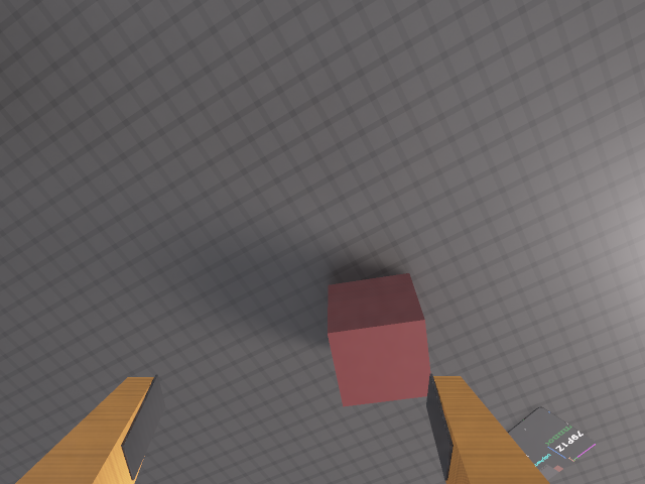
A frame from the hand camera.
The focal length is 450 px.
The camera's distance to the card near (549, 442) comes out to 297 mm.
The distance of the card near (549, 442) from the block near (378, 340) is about 174 mm.
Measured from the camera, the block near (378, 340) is 212 mm away.
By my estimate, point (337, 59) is 205 mm from the camera.
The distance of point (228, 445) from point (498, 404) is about 181 mm.
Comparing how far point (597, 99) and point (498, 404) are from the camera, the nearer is point (597, 99).
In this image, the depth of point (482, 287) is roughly 252 mm.
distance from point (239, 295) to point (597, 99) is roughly 208 mm
